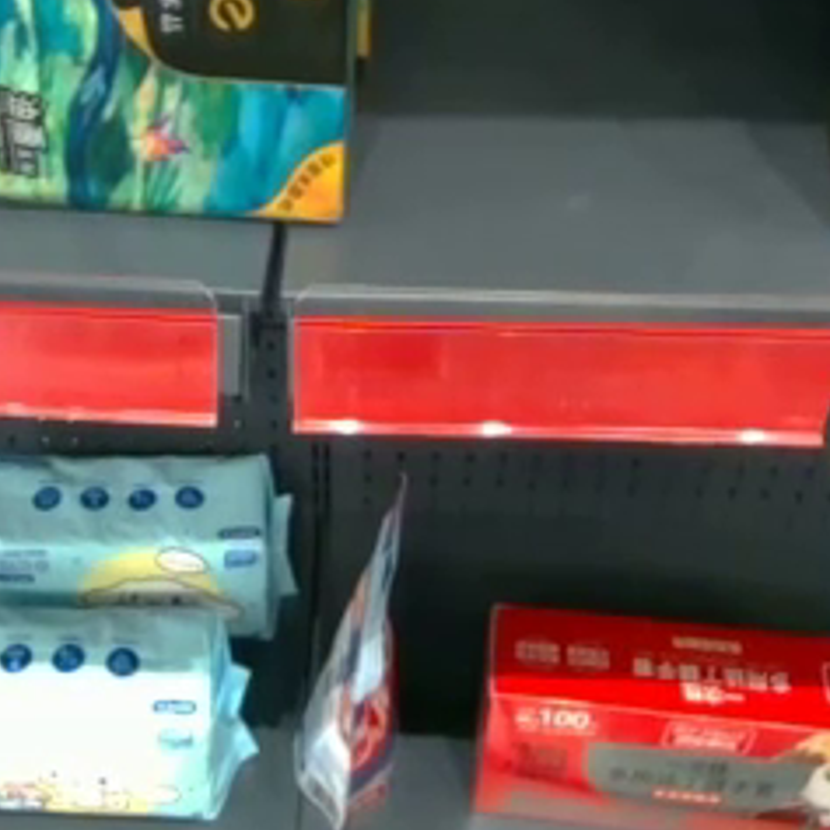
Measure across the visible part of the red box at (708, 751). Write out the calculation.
Actual span ~ 11.8 cm
Opposite edges: (702, 824), (719, 629)
Span in the image = sqrt((719 - 702)**2 + (824 - 629)**2) = 196 px
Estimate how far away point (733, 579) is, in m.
0.79
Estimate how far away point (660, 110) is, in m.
0.50
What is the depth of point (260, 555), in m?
0.73
